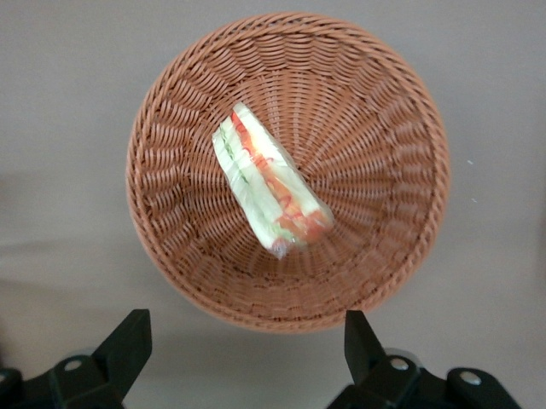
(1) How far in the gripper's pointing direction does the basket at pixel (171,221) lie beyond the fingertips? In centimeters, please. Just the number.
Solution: 17.2
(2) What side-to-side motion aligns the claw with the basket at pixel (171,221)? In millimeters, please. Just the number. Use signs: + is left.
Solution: +91
